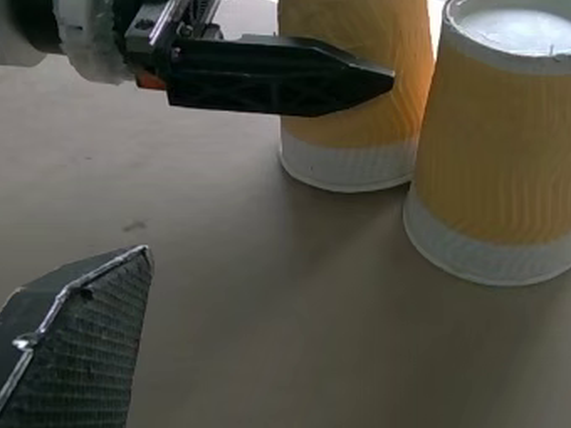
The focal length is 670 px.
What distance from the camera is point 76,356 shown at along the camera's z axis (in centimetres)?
7.7

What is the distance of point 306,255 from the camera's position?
0.248m

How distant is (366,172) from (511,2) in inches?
3.51

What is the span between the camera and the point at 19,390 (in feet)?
0.217

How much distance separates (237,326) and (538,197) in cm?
10.9

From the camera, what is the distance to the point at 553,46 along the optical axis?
0.191 metres

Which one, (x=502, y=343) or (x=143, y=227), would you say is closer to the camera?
(x=502, y=343)

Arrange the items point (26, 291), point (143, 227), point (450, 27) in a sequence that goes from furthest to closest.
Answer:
point (143, 227)
point (450, 27)
point (26, 291)

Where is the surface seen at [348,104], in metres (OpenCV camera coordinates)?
(0.023, -0.040, 0.243)

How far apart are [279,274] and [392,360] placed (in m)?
0.054

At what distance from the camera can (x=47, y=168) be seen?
0.301 m

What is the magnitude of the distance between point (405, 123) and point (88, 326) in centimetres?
20.1

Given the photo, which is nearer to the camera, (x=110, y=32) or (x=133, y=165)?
(x=110, y=32)

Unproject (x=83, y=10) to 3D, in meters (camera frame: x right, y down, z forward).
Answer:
(-0.069, -0.069, 0.230)

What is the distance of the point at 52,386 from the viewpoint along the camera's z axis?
72 millimetres

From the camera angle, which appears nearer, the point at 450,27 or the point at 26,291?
the point at 26,291

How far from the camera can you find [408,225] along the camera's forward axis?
25.0 centimetres

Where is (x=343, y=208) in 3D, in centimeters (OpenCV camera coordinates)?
(2.3, -0.2, 26.6)

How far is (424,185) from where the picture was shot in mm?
240

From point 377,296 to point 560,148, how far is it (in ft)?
0.255

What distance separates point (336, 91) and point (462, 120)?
48mm

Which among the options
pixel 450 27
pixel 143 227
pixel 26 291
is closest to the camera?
pixel 26 291

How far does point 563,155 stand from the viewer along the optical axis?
0.682ft
